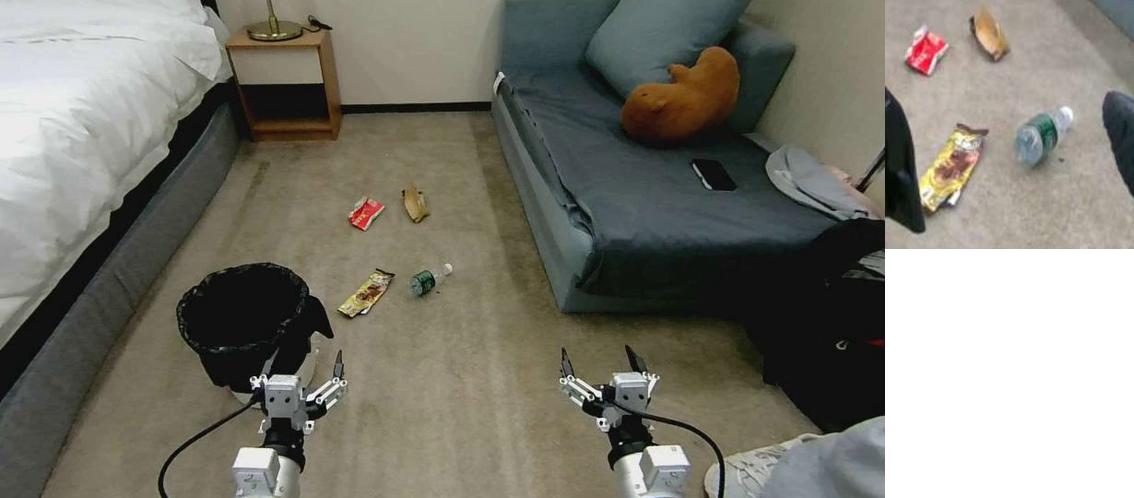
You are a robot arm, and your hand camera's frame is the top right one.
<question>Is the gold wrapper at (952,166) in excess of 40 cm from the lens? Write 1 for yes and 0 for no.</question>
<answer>1</answer>
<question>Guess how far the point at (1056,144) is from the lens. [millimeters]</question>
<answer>Around 782 mm.</answer>
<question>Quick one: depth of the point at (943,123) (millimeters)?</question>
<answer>Roughly 812 mm.</answer>
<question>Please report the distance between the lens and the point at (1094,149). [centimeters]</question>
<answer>I'd say 78.2 cm.</answer>
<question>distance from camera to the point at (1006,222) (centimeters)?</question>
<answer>About 62.7 cm from the camera.</answer>
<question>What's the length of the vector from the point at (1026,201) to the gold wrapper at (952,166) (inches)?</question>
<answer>Looks like 5.8 in.</answer>
